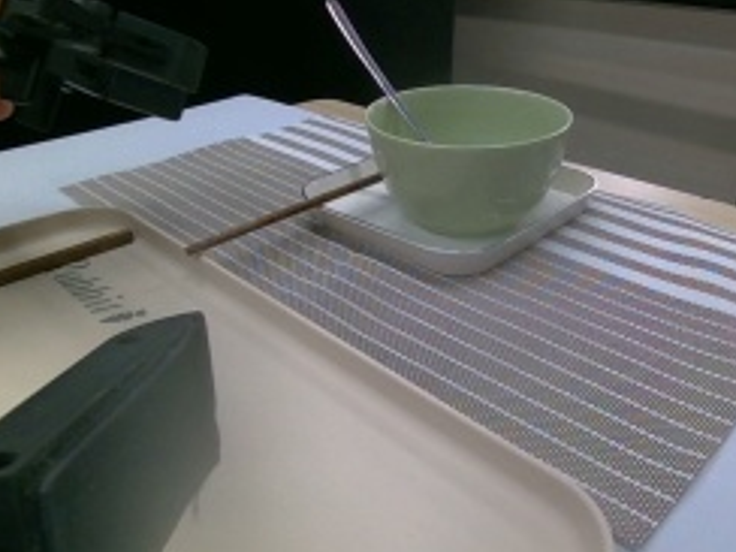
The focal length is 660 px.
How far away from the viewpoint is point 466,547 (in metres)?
0.198

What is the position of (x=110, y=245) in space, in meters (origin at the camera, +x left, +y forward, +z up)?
(0.143, 0.397, 0.017)

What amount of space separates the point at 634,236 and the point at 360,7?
100.7 cm

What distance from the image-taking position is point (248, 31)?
3.612 feet

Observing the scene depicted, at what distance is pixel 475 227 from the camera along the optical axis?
1.213 feet

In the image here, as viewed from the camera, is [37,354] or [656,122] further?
[656,122]

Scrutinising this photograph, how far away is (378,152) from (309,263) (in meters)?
0.073

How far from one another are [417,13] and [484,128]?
102.8cm

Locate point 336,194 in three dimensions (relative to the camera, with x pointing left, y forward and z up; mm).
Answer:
(18, 422, 51)

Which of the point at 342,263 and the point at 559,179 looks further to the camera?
the point at 559,179

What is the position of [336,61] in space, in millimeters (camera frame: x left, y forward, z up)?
(53, 1250, 398)

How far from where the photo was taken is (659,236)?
1.228 ft

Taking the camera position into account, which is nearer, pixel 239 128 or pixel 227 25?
pixel 239 128

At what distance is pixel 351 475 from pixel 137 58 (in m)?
0.233

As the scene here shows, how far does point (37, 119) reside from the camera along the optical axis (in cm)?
34.9

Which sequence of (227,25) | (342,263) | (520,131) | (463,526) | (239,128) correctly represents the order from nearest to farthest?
1. (463,526)
2. (342,263)
3. (520,131)
4. (239,128)
5. (227,25)

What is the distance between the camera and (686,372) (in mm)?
264

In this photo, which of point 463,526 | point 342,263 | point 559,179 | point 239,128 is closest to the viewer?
point 463,526

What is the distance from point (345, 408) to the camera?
10.20 inches

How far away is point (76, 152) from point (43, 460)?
1.852 feet

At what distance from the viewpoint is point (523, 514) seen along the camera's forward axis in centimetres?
20.6

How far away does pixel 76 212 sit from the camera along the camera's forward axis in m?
0.422

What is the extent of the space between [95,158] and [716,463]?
0.501m
